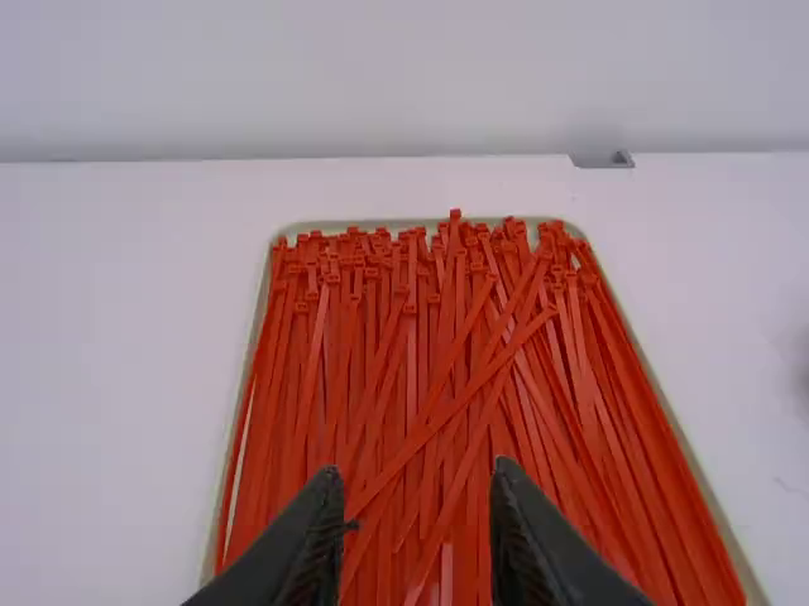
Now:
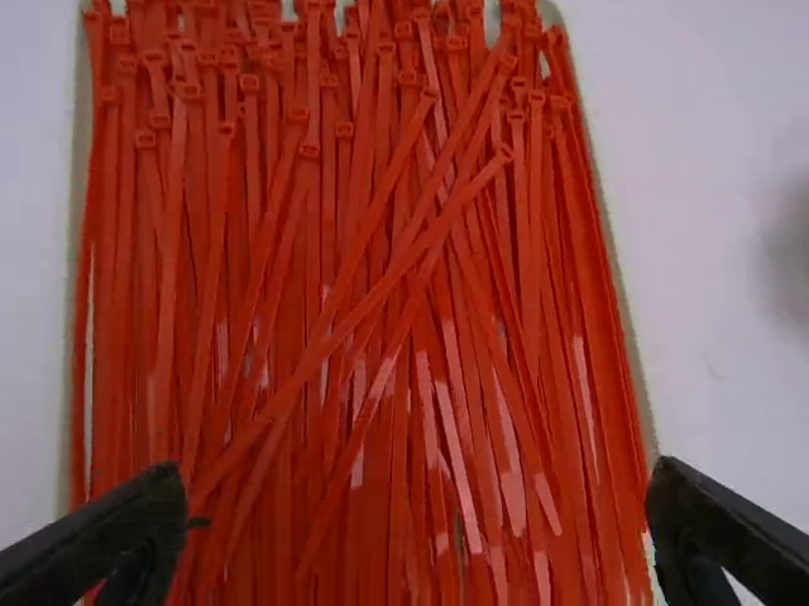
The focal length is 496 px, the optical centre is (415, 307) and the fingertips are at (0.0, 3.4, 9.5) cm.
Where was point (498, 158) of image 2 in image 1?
[547, 312]
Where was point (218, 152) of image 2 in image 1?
[348, 312]
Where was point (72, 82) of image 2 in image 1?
[259, 283]
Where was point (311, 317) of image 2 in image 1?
[410, 417]
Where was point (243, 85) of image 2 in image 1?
[367, 273]
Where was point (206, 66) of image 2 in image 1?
[344, 265]
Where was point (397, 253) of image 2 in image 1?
[475, 374]
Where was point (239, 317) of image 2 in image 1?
[356, 417]
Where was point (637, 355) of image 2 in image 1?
[687, 443]
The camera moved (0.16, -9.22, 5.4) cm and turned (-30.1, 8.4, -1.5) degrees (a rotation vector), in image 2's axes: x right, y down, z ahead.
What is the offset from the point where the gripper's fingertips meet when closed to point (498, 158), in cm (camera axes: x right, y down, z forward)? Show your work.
Same point in image 1: (547, 312)
Lens distortion: small
With the camera's turn undone = (547, 312) rotated by (30.1, -8.4, 1.5) degrees = (487, 33)
Parallax in y = 33 - 158 = -125 px
Pixels from centre = 33 - 307 = -274 px
Depth = (focal length * move down - pixels from centre * move ahead) / parallax = (496 * (-9.22) - (-274) * 5.4) / (-125) = (-4573.12 - (-1479.6)) / (-125) = -3093.52 / (-125) = 24.7 cm
Right of the camera = (x - centre x) * depth / focal length = (498 - 415) * 24.7 / 496 = 4.1 cm
Down from the camera = (y - centre y) * depth / focal length = (158 - 307) * 24.7 / 496 = -7.4 cm
From the fingertips = (right, down, depth) - fingertips = (4.1, -7.4, 24.7) - (0.0, 3.4, 9.5) = (4.1, -10.8, 15.2) cm
Would the fingertips close on that exact spot? no
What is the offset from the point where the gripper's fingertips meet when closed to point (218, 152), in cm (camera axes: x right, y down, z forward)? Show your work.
Same point in image 1: (348, 312)
Lens distortion: small
With the camera's turn undone = (348, 312) rotated by (30.1, -8.4, 1.5) degrees = (257, 17)
Parallax in y = 17 - 152 = -135 px
Pixels from centre = 17 - 307 = -290 px
Depth = (focal length * move down - pixels from centre * move ahead) / parallax = (496 * (-9.22) - (-290) * 5.4) / (-135) = (-4573.12 - (-1566)) / (-135) = -3007.12 / (-135) = 22.3 cm
Right of the camera: about -8.9 cm
Down from the camera: about -7.1 cm
From the fingertips = (right, down, depth) - fingertips = (-8.9, -7.1, 22.3) - (0.0, 3.4, 9.5) = (-8.9, -10.5, 12.8) cm
Would the fingertips close on that exact spot? no
